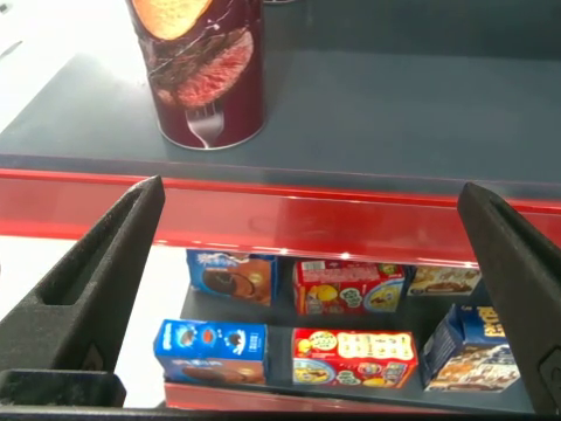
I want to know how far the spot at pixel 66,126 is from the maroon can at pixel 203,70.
0.113 metres
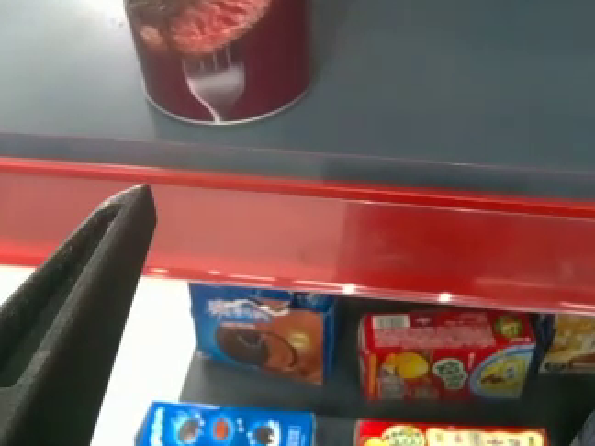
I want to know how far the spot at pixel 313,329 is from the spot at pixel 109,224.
0.467 metres
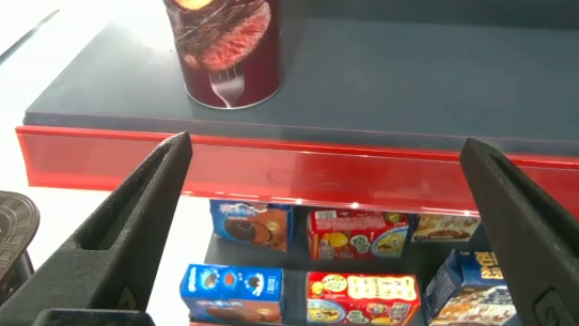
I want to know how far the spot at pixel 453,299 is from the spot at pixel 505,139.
0.319 metres
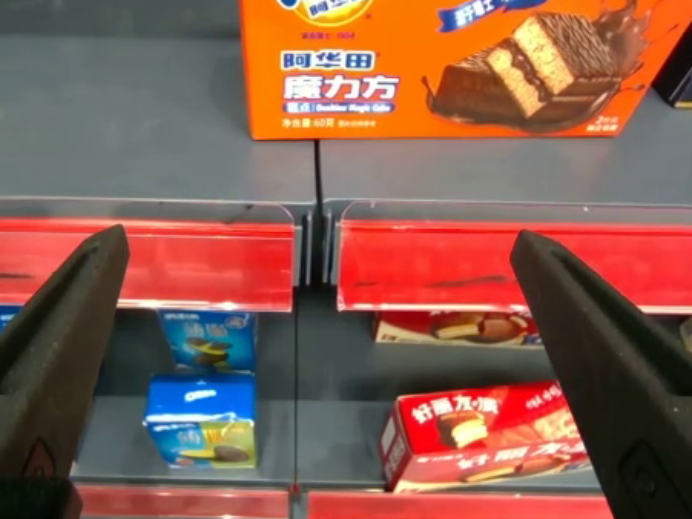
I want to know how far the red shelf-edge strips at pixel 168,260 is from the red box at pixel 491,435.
0.371 metres
